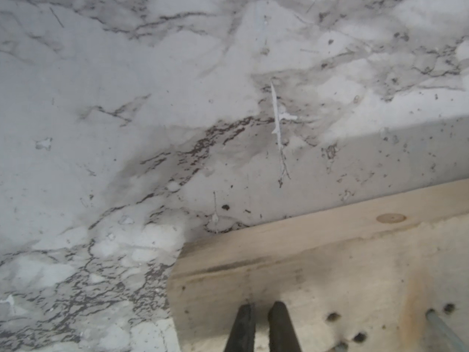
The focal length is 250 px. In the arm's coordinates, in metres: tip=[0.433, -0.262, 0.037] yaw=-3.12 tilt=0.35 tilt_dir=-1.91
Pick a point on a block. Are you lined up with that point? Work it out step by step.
Block: pixel (399, 254)
Spot straight below the gripper: (250, 273)
Gap right in the image ≈ 0.051 m
Gap up in the image ≈ 0.023 m
Image right, in the arm's axes = (cos(yaw), sin(yaw)) = (cos(-3.12), sin(-3.12)) = (-1.000, -0.022)
Image up, in the arm's axes = (-sin(yaw), cos(yaw)) = (0.022, -1.000)
Move = gap right * image right + gap up * image up = 0.051 * (-1.000, -0.022) + 0.023 * (0.022, -1.000) = (-0.050, -0.024) m
Goal = tip + move = (0.433, -0.262) + (-0.050, -0.024) = (0.383, -0.286) m
Length of the move = sqrt((-0.050)^2 + (-0.024)^2) = 0.055 m
Lined up (within 0.02 m)? 0.055 >= 0.02, so no
